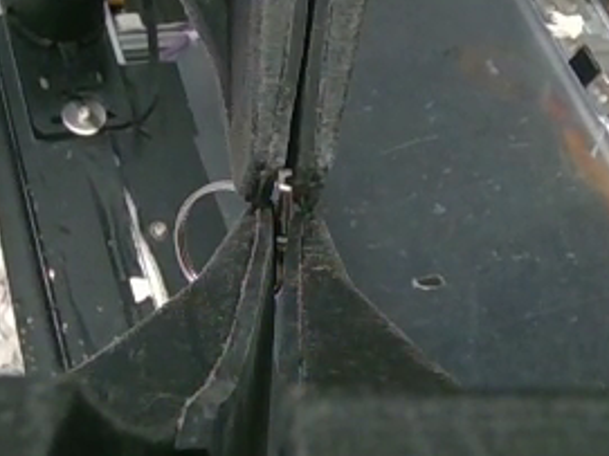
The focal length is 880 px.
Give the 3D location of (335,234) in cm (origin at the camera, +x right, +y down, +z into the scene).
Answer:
(2.3, 0.4, 63.8)

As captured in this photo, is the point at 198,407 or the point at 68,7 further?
the point at 68,7

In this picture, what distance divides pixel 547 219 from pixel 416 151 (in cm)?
12.0

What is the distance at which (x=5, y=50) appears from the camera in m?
0.613

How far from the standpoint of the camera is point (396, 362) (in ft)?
0.279

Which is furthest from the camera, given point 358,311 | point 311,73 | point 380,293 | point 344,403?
point 380,293

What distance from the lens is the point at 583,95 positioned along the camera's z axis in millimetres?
799

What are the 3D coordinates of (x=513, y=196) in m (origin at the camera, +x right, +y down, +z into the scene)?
(0.169, -0.026, 0.711)

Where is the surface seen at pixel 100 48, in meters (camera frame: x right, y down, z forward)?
(-0.149, -0.131, 0.634)

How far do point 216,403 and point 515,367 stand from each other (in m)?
0.592

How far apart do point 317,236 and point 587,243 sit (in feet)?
2.057

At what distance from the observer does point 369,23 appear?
2.465 ft

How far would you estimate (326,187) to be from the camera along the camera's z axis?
65.4 centimetres

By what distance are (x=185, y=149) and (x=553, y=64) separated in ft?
1.234

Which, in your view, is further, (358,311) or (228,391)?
(358,311)

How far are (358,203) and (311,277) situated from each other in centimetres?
54.9

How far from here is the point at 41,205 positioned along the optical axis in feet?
1.884

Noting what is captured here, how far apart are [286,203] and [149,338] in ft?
0.163

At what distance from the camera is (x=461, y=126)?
72.9 centimetres

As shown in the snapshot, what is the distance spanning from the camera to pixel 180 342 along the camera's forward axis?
0.091m

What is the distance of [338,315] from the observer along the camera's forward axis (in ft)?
0.323

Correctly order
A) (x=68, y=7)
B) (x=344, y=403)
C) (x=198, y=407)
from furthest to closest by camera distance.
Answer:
1. (x=68, y=7)
2. (x=198, y=407)
3. (x=344, y=403)

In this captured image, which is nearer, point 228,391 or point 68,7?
point 228,391
